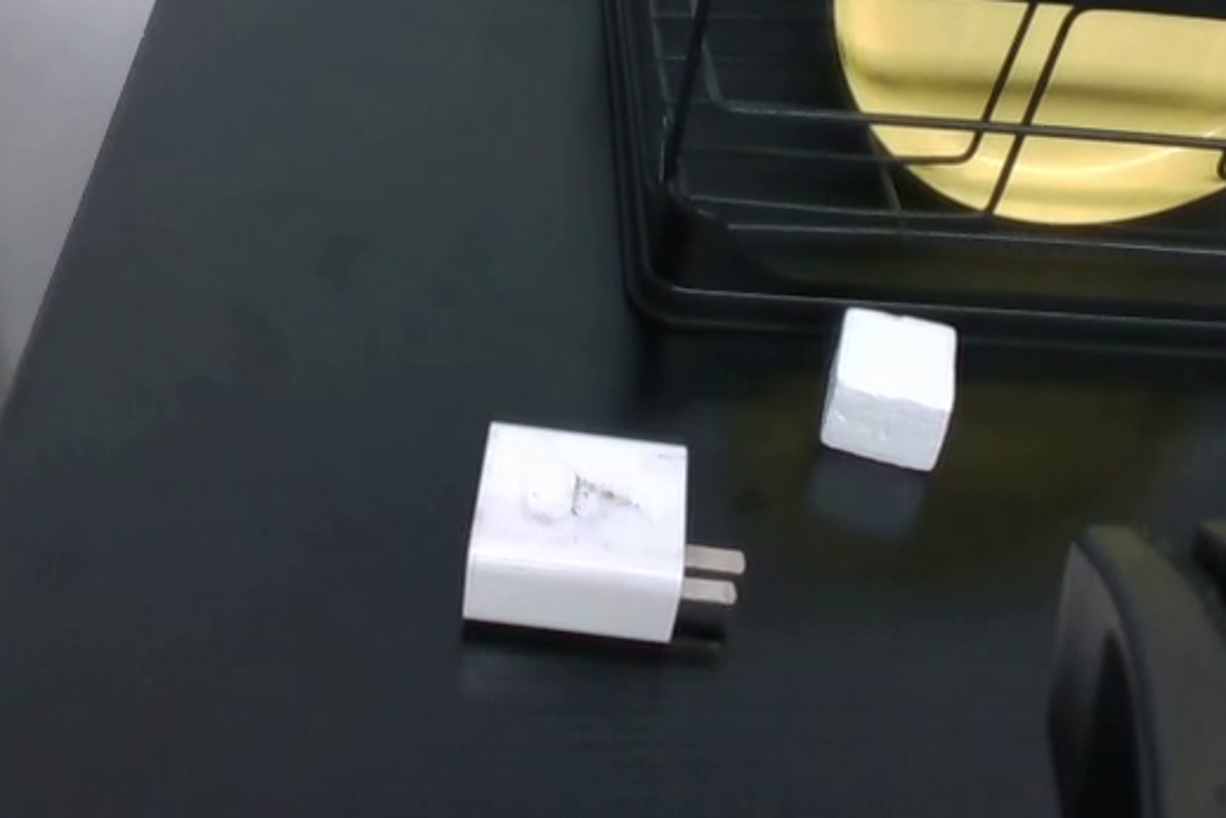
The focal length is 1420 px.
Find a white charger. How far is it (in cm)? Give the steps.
Location: (584, 530)
Opposite edges: (474, 520), (739, 553)
Apparent size = sqrt((739 - 474)^2 + (553 - 520)^2) = 267 px
Physical size: about 7.2 cm
Distance from the camera = focal length * physical size / apparent size = 1420 * 7.2 / 267 = 38.3 cm
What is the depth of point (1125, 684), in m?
0.09
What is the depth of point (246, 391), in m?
0.42
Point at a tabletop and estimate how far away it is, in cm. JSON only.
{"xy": [324, 277], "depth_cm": 46.4}
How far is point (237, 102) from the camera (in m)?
0.53
